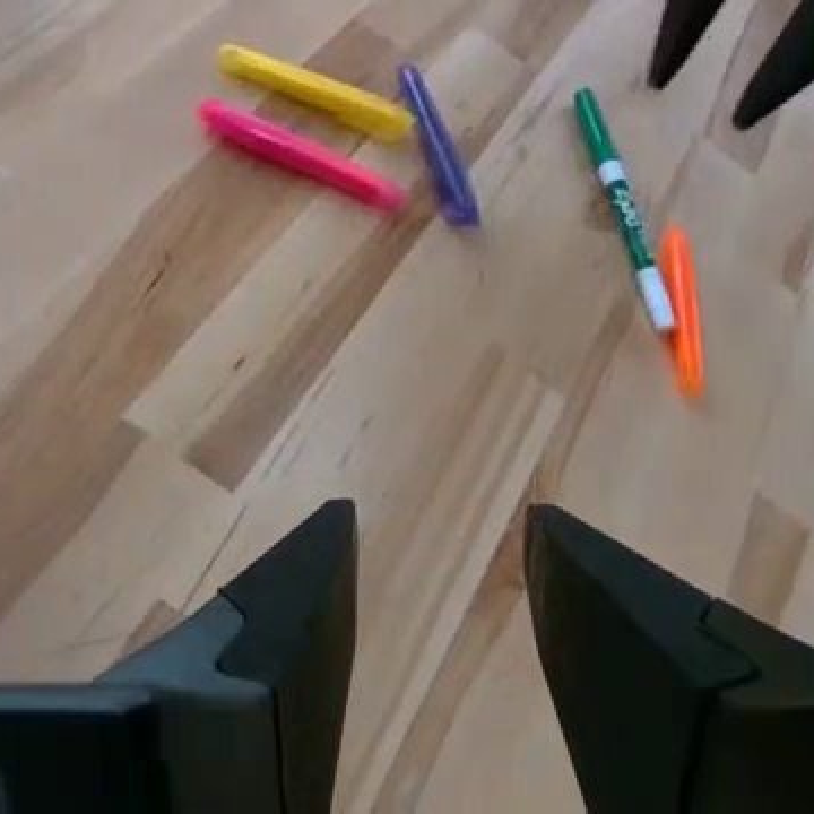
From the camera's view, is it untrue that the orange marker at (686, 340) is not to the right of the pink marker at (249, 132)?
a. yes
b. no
a
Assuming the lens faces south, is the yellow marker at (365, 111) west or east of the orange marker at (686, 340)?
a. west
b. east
b
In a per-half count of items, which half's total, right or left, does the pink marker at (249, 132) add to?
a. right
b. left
b
